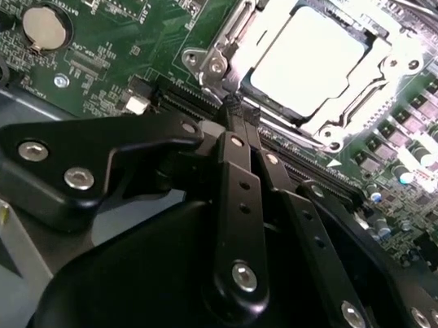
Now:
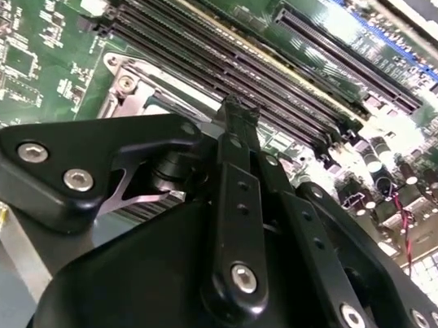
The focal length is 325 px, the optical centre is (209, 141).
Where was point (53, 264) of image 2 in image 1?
on the gripper
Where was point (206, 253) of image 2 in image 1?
on the gripper
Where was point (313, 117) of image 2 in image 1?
out of view
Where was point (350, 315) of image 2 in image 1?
on the gripper
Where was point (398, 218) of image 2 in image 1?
out of view
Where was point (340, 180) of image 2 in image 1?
out of view
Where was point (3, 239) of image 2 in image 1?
on the gripper
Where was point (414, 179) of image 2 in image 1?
out of view
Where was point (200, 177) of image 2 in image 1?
on the gripper
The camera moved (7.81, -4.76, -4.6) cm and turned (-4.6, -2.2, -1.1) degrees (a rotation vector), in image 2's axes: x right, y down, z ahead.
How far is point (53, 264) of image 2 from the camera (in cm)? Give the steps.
In image 1: it moves with the camera, so can't triangulate
Estimated depth: about 6.4 cm
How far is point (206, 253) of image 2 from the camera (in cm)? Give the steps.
In image 1: it moves with the camera, so can't triangulate
Estimated depth: about 7.0 cm
